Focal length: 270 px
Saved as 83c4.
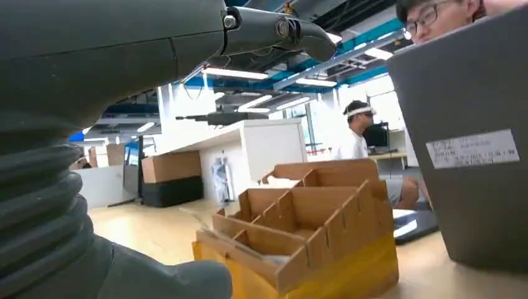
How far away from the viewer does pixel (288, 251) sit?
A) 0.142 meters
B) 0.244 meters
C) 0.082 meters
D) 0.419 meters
B) 0.244 meters
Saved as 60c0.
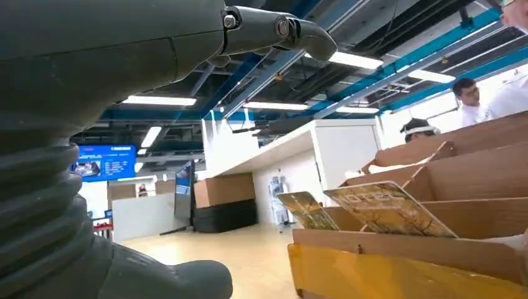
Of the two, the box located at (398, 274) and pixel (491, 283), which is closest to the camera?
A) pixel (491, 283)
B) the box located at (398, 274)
A) pixel (491, 283)
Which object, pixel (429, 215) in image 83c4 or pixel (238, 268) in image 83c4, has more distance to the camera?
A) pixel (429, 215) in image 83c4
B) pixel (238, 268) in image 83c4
A) pixel (429, 215) in image 83c4
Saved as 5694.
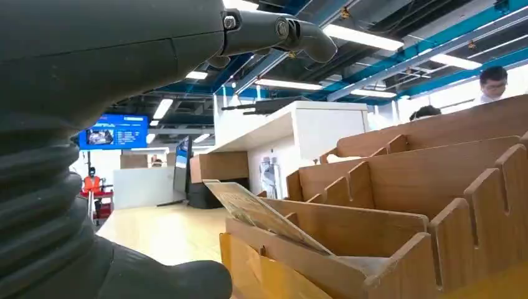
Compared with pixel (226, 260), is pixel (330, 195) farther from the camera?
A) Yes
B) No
B) No
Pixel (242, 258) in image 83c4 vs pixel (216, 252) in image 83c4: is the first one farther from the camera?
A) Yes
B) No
B) No
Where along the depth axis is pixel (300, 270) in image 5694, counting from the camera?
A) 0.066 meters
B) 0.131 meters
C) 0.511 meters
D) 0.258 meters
B) 0.131 meters
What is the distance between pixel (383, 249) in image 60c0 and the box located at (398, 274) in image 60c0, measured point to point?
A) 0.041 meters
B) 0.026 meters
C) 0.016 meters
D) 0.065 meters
C) 0.016 meters
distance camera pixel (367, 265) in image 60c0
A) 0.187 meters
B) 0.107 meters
A) 0.187 meters
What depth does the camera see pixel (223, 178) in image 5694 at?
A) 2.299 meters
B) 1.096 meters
B) 1.096 meters
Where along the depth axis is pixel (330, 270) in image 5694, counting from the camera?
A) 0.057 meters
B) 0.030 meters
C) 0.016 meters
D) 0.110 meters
D) 0.110 meters
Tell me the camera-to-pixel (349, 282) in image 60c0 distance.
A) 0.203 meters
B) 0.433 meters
A) 0.203 meters
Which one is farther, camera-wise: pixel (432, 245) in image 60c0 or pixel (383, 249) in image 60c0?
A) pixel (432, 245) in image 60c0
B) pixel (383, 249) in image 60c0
B) pixel (383, 249) in image 60c0
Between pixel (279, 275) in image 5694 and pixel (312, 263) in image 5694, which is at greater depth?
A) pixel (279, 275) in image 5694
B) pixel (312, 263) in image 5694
A) pixel (279, 275) in image 5694
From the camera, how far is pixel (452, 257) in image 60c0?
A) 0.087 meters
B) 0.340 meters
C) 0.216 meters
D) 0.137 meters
D) 0.137 meters
